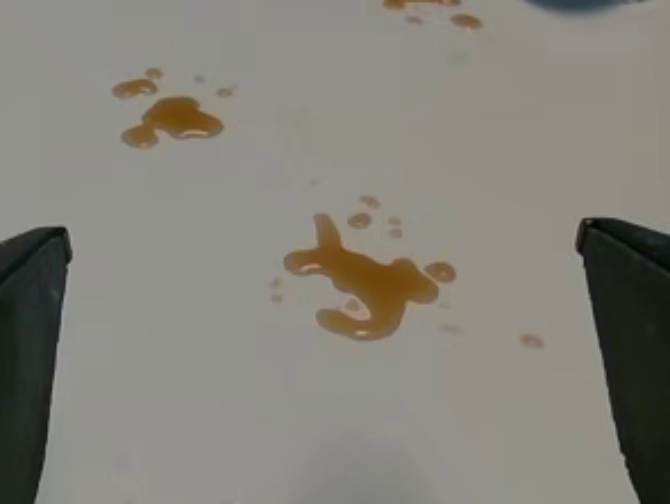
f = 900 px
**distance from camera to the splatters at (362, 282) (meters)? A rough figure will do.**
0.24 m

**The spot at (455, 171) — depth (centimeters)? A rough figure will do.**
29 cm

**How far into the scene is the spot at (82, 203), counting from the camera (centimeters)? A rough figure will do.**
24 cm

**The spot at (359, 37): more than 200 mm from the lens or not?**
yes

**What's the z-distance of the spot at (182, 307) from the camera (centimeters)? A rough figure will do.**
22 cm

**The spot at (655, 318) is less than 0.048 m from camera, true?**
no

